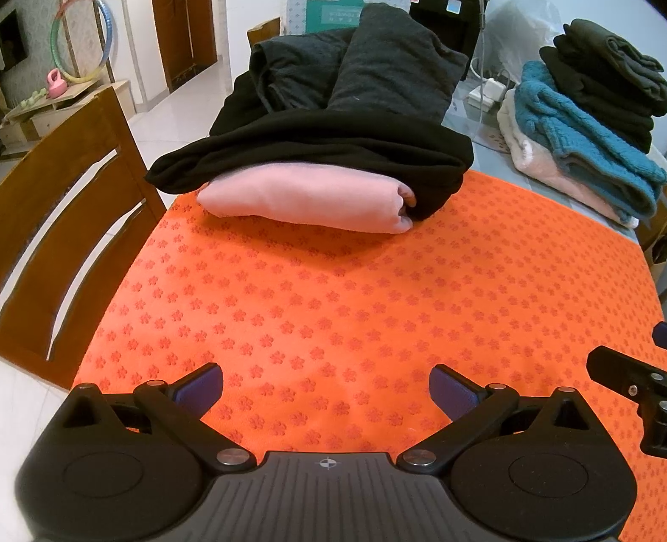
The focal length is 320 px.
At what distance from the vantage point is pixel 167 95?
2184 mm

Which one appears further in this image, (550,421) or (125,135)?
(125,135)

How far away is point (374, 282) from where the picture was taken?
0.274m

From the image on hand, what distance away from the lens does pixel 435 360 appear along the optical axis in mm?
237

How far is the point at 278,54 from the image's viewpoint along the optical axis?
0.292 meters

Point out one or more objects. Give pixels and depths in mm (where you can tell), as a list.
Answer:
- orange flower-print mat (354, 299): 263 mm
- pink garment (307, 199): 251 mm
- wooden chair (57, 231)

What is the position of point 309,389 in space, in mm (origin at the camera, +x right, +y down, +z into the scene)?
(-17, 85, 217)

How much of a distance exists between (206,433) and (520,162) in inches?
21.45

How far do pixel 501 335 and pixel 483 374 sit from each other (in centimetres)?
4.4

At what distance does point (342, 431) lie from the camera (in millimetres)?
201

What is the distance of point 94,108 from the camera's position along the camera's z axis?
343mm

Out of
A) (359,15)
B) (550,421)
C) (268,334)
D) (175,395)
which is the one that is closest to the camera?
(550,421)

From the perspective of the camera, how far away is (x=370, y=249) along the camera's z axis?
0.295 metres

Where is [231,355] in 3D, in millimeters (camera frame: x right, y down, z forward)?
(-77, 63, 226)

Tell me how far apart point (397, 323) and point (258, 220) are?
0.537ft

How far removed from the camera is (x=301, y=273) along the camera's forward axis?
0.898 ft

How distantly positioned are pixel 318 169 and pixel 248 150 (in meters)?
0.068

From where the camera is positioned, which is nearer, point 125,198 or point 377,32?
point 377,32
